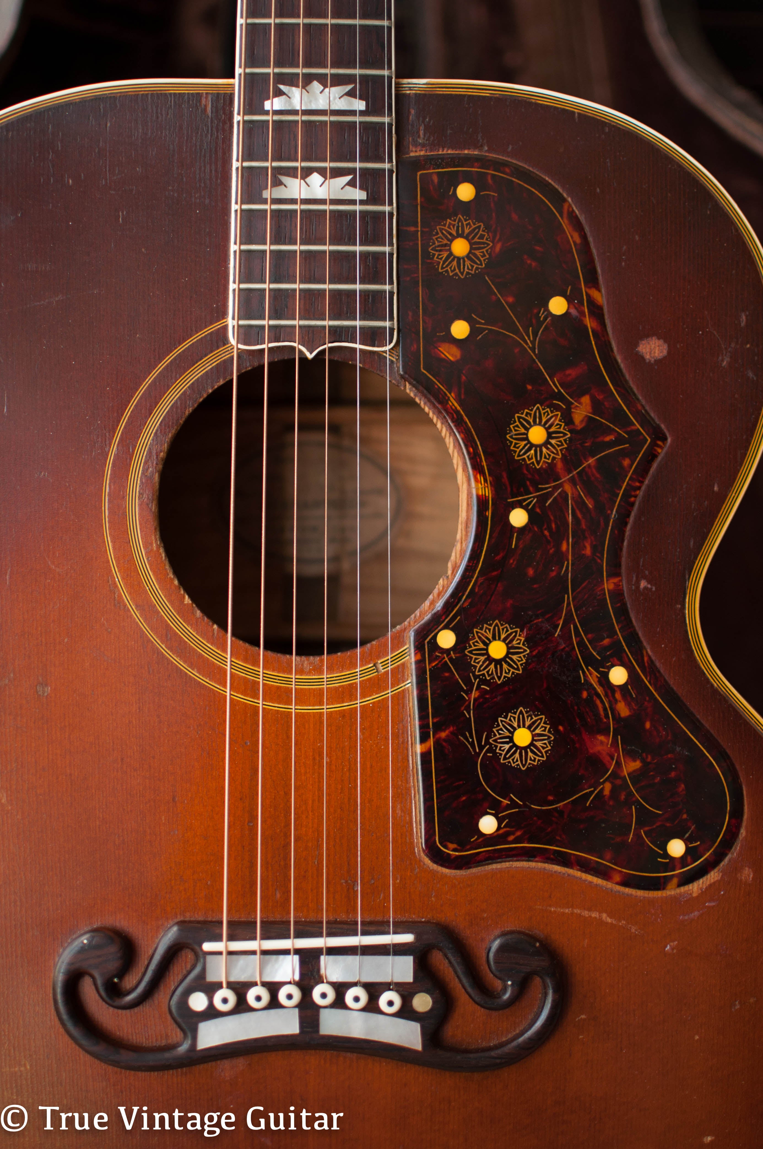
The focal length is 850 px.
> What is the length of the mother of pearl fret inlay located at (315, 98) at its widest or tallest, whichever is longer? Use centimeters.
3.1 cm
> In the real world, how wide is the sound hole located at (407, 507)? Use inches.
4.7 in
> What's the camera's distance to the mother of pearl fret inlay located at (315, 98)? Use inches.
10.6 in
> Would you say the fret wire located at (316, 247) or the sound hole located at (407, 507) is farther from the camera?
the sound hole
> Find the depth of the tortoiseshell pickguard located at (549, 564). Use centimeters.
26.3 cm
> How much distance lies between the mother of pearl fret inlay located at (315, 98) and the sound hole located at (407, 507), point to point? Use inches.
5.9 in
